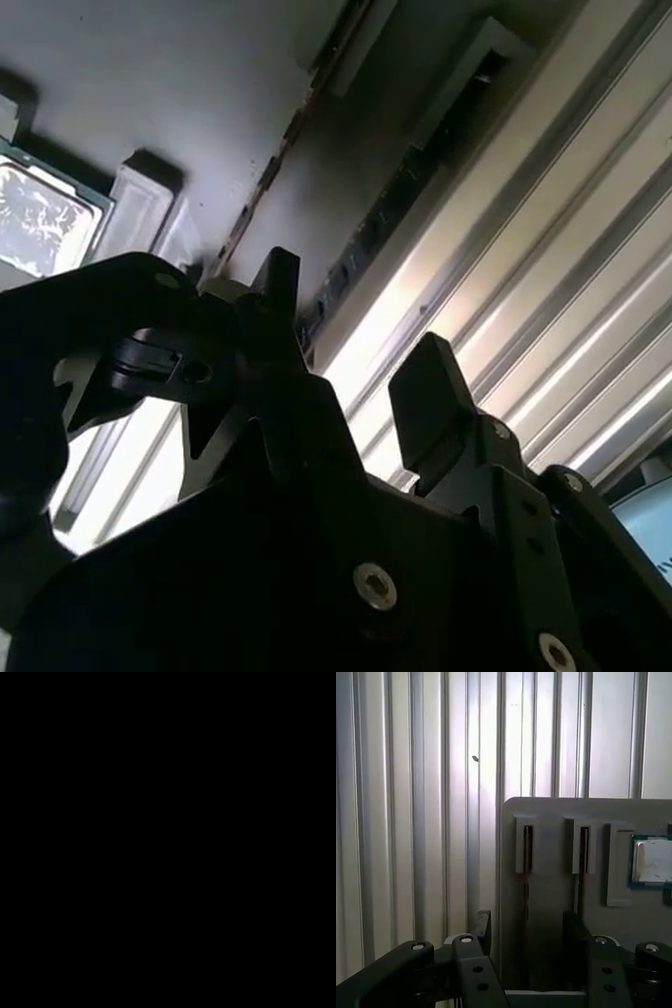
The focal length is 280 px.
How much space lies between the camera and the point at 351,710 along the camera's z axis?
0.642 feet

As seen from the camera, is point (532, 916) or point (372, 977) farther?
point (532, 916)

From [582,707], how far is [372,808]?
0.550 ft

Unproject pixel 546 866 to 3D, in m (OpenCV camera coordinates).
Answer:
(0.030, 0.019, 0.196)

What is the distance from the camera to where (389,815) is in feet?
0.664

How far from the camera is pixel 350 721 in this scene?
0.644 ft

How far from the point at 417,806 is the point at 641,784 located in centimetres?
16.4

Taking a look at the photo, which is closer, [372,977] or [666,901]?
[372,977]

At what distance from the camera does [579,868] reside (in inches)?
7.34

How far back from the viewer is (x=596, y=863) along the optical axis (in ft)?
0.638

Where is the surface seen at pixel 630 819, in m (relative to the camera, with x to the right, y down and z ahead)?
(0.089, -0.015, 0.193)

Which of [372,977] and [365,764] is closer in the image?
[372,977]

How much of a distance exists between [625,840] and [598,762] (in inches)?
2.35

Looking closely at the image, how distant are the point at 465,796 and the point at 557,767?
2.74 inches

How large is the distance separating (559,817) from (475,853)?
6.6 centimetres

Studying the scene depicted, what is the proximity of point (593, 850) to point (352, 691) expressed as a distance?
20.1cm

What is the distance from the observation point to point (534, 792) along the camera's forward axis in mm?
200

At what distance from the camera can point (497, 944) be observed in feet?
0.672

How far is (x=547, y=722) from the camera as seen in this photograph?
19.7cm

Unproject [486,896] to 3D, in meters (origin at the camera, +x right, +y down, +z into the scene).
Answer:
(-0.013, 0.043, 0.208)

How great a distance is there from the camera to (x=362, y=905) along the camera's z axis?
208 millimetres
